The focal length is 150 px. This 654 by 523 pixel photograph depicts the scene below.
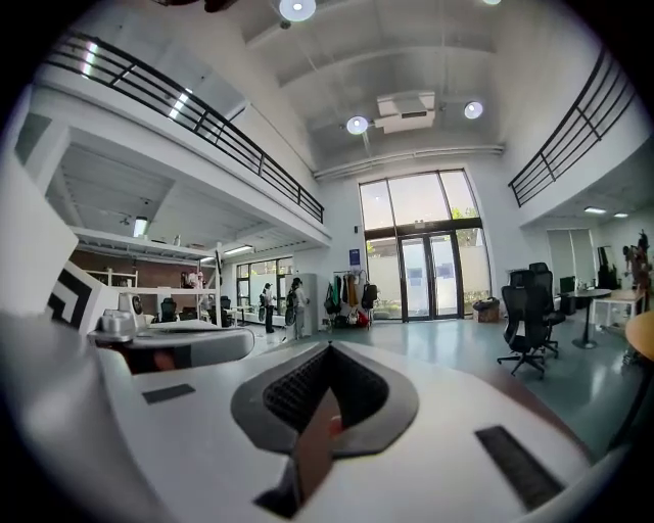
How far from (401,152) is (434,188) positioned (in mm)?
1447

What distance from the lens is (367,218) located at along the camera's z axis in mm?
4446

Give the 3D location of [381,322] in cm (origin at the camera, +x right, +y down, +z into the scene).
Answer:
(144.0, 161.2, 404.2)

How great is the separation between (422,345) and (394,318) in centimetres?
166.7

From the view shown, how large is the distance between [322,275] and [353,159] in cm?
378.9

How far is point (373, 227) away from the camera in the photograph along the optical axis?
4.36m

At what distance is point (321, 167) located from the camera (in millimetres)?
4637

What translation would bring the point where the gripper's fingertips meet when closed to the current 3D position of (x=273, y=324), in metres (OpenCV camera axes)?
(-1.978, 2.017, 4.860)

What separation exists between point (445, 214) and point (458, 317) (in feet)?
9.40

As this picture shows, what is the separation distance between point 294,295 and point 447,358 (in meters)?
3.31

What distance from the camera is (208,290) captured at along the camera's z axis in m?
1.46

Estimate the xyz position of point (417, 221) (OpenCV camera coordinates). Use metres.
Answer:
(2.465, -1.244, 3.916)

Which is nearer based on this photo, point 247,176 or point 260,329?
point 247,176

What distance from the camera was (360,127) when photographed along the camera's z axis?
9.726ft

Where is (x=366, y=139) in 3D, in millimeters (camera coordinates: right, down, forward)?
(1002, -3504, 3512)

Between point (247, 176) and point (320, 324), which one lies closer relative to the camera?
point (247, 176)

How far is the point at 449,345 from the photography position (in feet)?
6.68

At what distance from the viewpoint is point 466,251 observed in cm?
333.6

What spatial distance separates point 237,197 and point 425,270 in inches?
175.18

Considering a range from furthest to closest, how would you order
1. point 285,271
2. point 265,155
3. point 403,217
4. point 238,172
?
point 285,271 > point 403,217 > point 265,155 > point 238,172

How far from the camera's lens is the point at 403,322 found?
3.84 meters

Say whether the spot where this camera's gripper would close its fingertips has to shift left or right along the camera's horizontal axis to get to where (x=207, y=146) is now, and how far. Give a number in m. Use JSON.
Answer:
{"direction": "left", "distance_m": 1.509}

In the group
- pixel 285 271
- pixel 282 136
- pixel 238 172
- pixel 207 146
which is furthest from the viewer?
pixel 285 271

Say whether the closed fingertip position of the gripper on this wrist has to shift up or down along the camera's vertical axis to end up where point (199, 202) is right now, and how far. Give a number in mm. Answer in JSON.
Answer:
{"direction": "up", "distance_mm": 1098}

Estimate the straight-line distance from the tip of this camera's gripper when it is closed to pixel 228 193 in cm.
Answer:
229.5

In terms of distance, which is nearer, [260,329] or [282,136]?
[282,136]

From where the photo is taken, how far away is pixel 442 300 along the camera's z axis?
3.51 m
